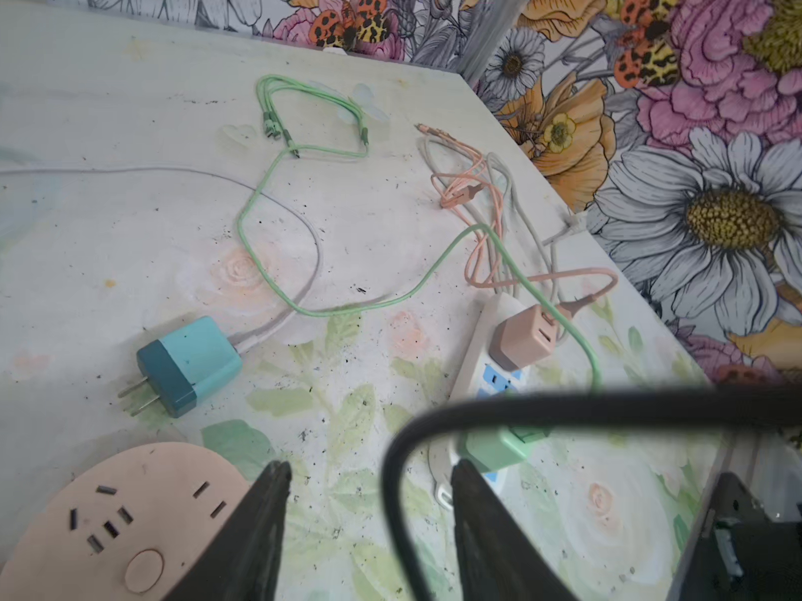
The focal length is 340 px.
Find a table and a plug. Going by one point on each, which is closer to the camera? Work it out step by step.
Table: pixel (58, 234), depth ≈ 23.0 cm
Plug: pixel (188, 363), depth ≈ 19.8 cm
Compare the depths: 19.8 < 23.0
Answer: plug
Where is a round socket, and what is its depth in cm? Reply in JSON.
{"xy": [126, 519], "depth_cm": 15.6}
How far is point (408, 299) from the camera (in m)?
0.332
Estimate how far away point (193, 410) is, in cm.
21.2
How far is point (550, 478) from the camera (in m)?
0.297
